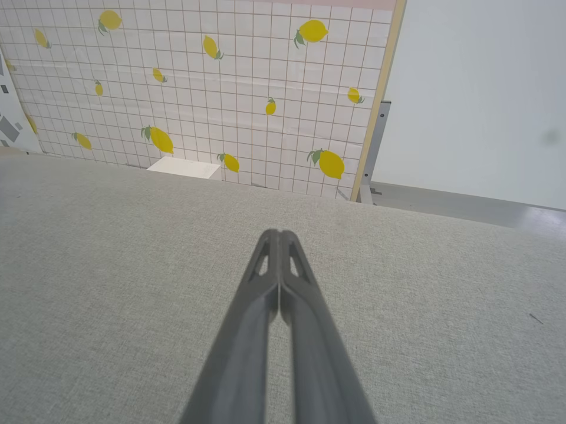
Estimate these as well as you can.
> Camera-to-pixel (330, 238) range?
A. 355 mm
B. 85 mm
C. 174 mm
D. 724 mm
A
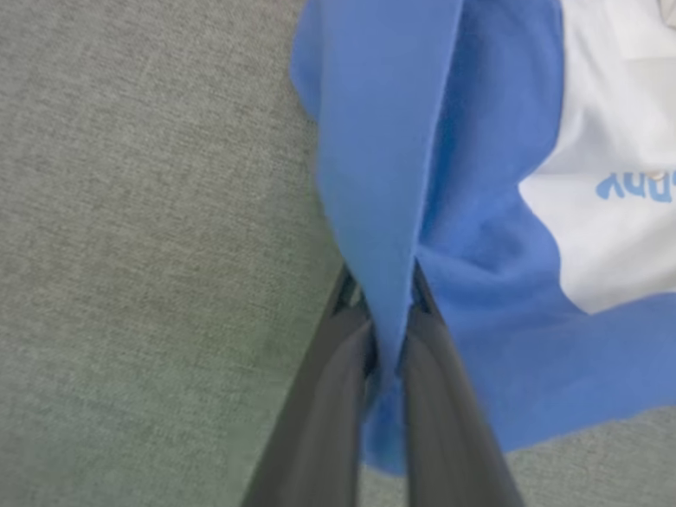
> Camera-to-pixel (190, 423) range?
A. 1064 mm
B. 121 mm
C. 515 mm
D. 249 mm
B
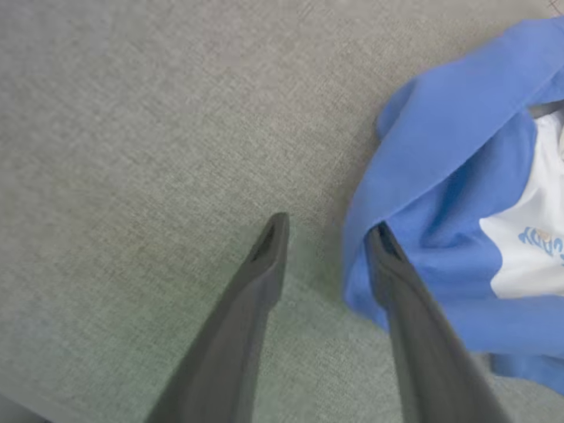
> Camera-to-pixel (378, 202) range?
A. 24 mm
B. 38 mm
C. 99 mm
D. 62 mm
C
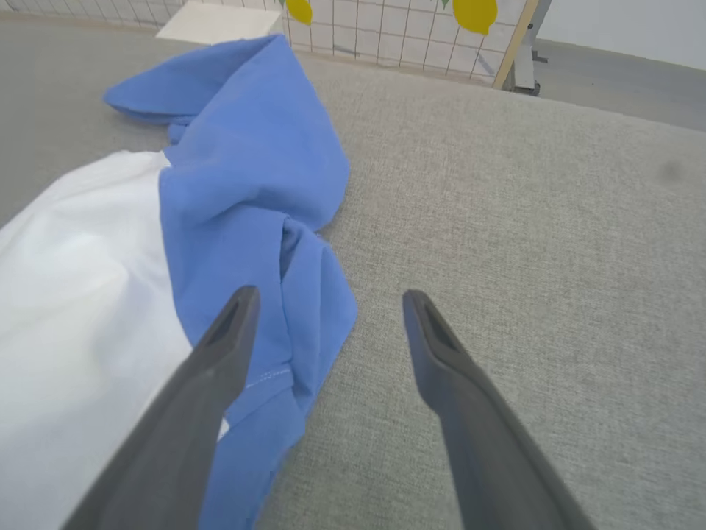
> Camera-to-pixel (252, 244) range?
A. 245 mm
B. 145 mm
B
